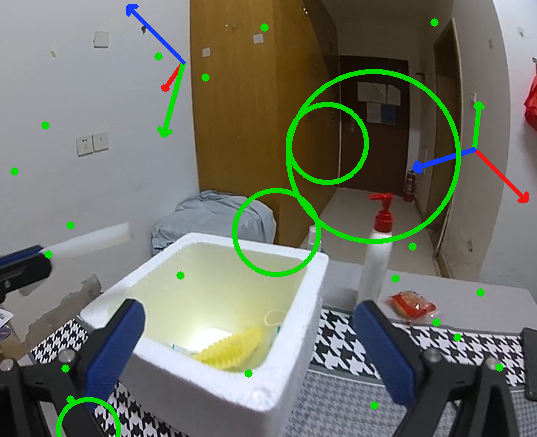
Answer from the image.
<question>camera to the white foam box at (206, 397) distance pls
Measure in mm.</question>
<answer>It's 117 millimetres away.</answer>
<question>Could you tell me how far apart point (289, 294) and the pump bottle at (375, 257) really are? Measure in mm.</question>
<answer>Roughly 146 millimetres.</answer>
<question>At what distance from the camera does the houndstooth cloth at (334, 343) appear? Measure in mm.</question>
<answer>It's 329 millimetres away.</answer>
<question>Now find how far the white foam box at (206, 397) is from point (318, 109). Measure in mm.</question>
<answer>~2427 millimetres</answer>
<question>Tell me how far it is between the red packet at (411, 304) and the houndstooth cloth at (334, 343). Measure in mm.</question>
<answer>Estimated: 152 millimetres.</answer>
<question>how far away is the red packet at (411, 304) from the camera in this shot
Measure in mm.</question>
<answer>358 millimetres.</answer>
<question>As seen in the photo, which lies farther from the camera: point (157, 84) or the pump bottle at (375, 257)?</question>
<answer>My answer is point (157, 84).</answer>
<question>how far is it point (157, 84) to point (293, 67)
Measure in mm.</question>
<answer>Around 875 millimetres.</answer>
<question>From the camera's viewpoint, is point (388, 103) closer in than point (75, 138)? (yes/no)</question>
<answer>No</answer>
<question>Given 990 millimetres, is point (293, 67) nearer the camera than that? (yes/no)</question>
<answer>No</answer>
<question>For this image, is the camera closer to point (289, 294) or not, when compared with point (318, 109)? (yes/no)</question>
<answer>Yes</answer>
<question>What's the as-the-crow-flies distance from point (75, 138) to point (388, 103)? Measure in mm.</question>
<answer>About 3683 millimetres, straight-line.</answer>
